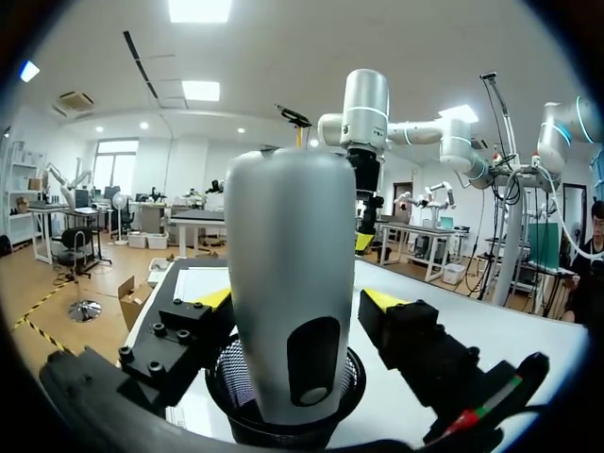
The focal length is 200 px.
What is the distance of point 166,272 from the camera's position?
1.366 feet

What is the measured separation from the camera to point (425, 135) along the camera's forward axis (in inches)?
22.75

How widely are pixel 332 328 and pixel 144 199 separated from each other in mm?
4757

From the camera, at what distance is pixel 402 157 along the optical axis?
16.686 feet

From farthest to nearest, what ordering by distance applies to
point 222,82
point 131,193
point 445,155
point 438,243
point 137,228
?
1. point 131,193
2. point 137,228
3. point 438,243
4. point 222,82
5. point 445,155

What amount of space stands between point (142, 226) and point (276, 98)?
3370 millimetres

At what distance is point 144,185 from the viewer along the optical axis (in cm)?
387.0

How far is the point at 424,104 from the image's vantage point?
224.8 cm

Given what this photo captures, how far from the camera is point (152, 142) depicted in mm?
3828

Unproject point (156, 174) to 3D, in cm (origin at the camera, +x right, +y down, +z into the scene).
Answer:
(-367.2, -117.2, 397.5)

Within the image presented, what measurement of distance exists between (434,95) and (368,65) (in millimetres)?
1108

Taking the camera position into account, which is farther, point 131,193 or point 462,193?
point 462,193

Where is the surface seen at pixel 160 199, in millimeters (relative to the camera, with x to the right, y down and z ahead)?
(-3234, -479, 3755)

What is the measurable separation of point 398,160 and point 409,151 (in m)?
1.044

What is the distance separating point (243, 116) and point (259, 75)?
1362 mm

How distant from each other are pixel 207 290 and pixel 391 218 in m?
5.753

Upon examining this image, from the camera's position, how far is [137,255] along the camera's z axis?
2.286 m

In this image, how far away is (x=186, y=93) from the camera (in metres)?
2.302

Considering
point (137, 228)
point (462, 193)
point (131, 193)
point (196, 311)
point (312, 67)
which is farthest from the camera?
point (462, 193)

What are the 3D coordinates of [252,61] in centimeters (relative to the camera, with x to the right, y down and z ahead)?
(-59.4, -192.7, 180.2)

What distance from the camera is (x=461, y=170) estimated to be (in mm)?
517

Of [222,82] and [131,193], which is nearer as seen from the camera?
[222,82]

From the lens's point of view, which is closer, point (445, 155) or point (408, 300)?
point (408, 300)
